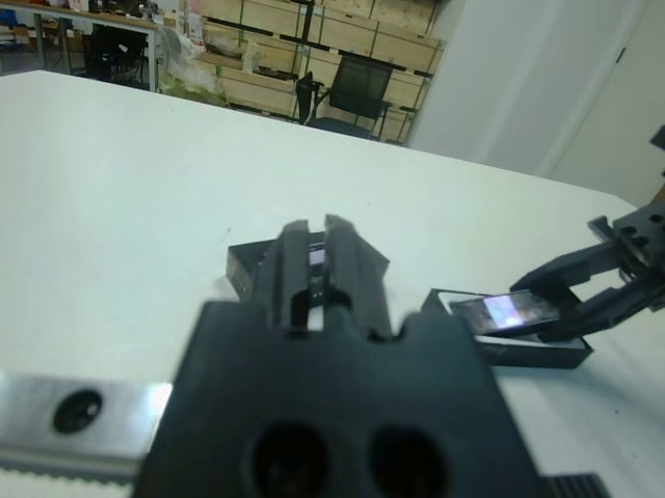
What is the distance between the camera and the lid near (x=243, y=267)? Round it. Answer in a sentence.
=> From the lens, the lid near (x=243, y=267) is about 19 centimetres away.
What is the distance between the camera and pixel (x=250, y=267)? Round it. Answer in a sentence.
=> From the lens, pixel (x=250, y=267) is about 20 centimetres away.
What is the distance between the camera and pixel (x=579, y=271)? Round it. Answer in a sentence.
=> From the lens, pixel (x=579, y=271) is about 21 centimetres away.
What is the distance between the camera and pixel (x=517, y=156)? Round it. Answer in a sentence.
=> From the lens, pixel (x=517, y=156) is about 234 centimetres away.
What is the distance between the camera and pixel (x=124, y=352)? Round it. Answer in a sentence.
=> From the lens, pixel (x=124, y=352) is about 16 centimetres away.
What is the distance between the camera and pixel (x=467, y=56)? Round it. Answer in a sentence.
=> From the lens, pixel (x=467, y=56) is about 214 centimetres away.
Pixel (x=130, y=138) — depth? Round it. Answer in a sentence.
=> From the viewpoint of this photo, pixel (x=130, y=138) is 40 centimetres away.
